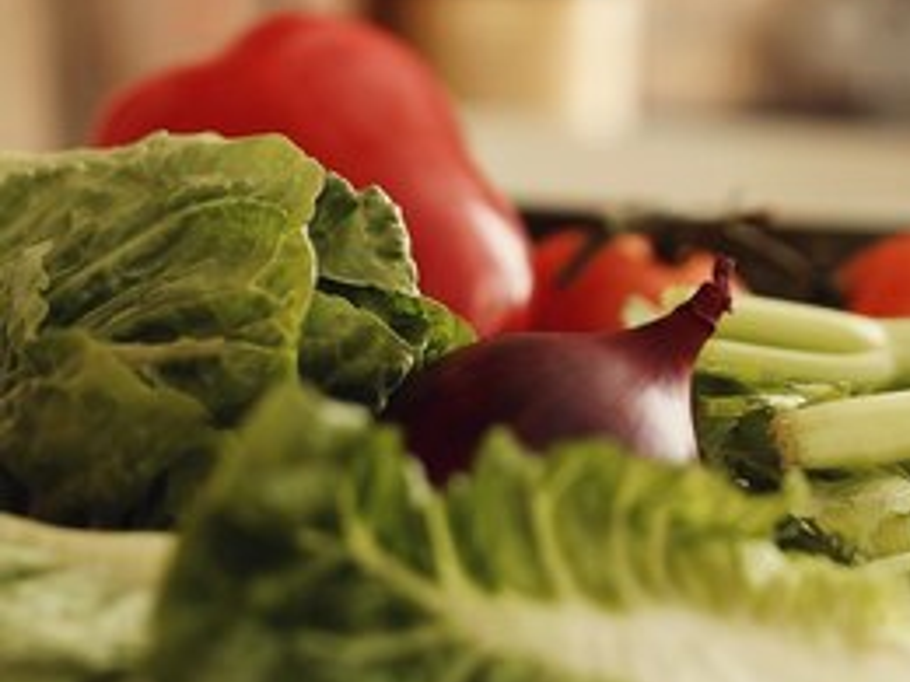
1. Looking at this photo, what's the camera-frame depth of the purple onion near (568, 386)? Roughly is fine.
112 cm
